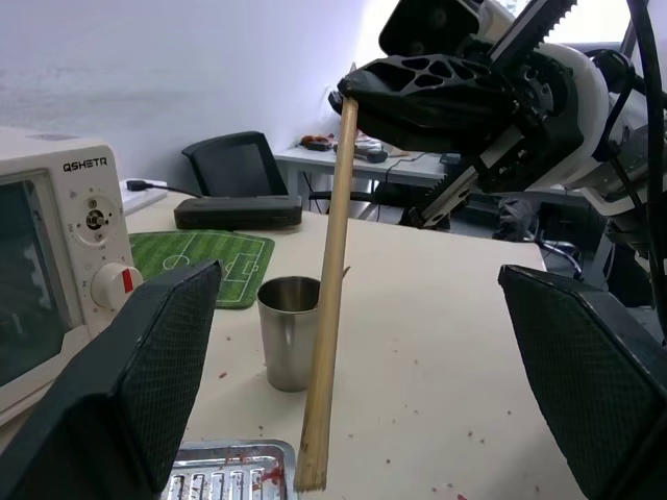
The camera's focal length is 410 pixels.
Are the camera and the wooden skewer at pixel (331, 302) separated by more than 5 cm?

Yep

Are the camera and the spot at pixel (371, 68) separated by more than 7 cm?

Yep

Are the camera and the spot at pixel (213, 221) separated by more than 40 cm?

Yep

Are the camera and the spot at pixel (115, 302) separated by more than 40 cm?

Nope

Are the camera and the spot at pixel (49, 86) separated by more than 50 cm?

Yep

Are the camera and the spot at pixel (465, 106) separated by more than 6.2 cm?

Yep

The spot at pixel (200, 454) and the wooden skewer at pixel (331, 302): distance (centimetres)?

24

